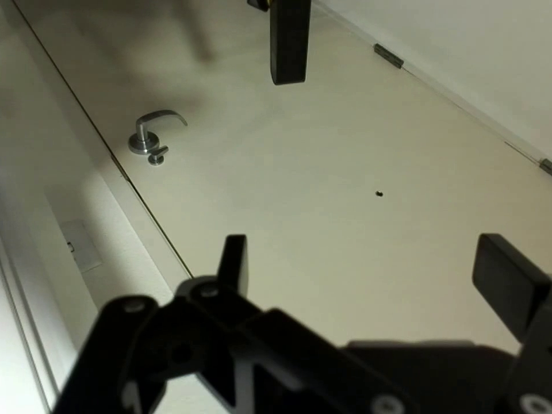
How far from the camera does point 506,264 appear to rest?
13.7cm

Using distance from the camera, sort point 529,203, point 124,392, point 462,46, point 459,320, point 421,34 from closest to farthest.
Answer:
1. point 124,392
2. point 459,320
3. point 529,203
4. point 462,46
5. point 421,34

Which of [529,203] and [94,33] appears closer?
[529,203]

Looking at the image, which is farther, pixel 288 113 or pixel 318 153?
pixel 288 113

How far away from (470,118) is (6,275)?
4.084ft

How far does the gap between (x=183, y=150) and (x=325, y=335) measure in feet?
1.783

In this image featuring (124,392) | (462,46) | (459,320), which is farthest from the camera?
(462,46)

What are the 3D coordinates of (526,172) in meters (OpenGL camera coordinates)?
(0.662, 0.092, -1.098)

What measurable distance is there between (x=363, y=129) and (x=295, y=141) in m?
0.201

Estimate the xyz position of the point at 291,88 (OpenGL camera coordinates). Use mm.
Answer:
(45, 346, -1232)

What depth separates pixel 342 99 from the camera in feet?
4.019

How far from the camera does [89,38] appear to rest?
128.3cm

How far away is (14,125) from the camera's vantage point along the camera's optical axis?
3.277 ft

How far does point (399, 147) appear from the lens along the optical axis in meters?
1.105

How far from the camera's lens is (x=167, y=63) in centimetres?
124.3

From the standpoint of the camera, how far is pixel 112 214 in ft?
2.819

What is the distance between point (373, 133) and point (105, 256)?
0.733m

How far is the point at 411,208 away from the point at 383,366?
0.923m

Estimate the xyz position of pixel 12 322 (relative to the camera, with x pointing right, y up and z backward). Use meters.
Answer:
(-0.178, -0.078, -0.289)

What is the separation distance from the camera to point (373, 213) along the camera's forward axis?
94.2cm

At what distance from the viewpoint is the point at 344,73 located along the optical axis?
1.324 m

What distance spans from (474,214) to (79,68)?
1.099 metres

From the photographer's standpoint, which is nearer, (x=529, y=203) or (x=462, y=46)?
(x=529, y=203)
